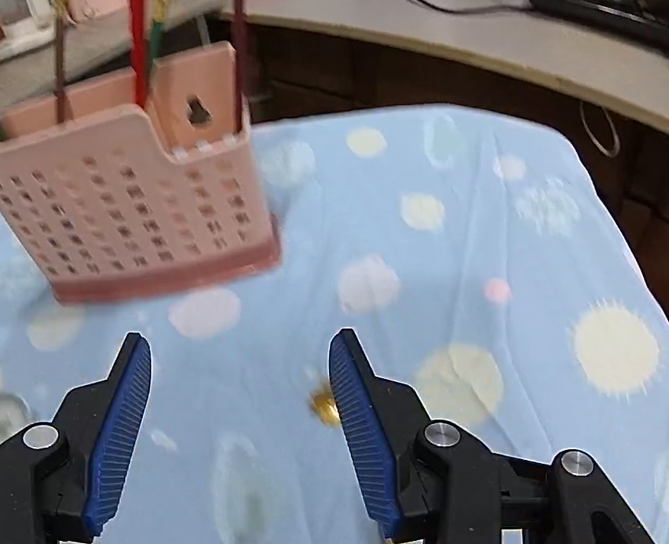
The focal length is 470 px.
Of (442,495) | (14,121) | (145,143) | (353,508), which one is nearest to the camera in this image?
(442,495)

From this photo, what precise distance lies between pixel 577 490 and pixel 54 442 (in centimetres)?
9.0

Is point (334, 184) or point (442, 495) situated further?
point (334, 184)

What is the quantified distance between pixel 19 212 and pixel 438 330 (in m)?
0.282

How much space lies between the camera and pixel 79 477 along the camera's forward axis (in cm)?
6.5

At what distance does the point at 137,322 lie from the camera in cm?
31.0

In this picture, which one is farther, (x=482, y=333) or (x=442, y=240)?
(x=442, y=240)

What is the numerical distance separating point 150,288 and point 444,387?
21.1cm

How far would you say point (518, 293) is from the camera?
295 millimetres

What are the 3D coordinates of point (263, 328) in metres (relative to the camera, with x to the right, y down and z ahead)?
(-0.045, 0.036, 0.302)

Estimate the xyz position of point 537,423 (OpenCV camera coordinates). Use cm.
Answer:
(11.5, 8.4, 23.7)

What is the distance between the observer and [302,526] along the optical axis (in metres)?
0.215

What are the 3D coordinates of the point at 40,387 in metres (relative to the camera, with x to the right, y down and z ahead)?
(-0.197, 0.085, 0.274)

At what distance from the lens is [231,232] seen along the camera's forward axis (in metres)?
0.306

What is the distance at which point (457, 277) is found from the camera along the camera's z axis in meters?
0.310

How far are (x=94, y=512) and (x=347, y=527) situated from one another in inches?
7.18

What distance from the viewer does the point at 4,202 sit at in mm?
256

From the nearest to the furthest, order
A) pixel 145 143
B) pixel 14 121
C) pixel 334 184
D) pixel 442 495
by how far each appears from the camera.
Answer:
1. pixel 442 495
2. pixel 145 143
3. pixel 14 121
4. pixel 334 184

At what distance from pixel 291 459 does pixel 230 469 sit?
0.034m

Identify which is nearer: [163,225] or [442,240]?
[163,225]

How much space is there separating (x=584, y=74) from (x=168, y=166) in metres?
0.480

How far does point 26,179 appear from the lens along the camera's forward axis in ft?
0.796

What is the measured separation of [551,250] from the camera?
1.025 ft
